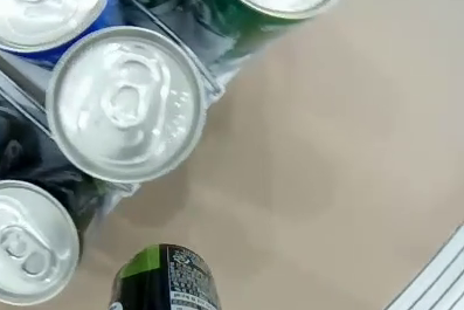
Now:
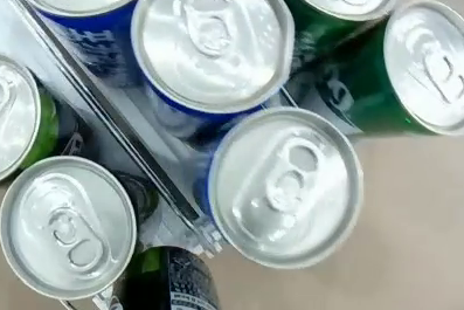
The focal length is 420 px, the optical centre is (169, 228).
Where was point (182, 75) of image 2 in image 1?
[15, 27]
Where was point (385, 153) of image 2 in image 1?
[304, 67]
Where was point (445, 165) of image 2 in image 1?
[376, 69]
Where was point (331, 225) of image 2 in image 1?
[183, 132]
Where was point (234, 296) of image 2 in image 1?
[173, 234]
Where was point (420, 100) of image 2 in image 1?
out of view
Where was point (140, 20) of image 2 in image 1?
out of view
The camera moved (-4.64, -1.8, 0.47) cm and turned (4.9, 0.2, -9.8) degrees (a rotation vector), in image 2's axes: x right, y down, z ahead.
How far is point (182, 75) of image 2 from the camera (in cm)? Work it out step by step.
Match in image 1: (15, 27)
Lens distortion: too large to triangulate
Estimated depth ≈ 12.7 cm
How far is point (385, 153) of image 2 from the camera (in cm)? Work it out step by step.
Match in image 1: (304, 67)
Lens distortion: too large to triangulate
Estimated depth ≈ 27.3 cm
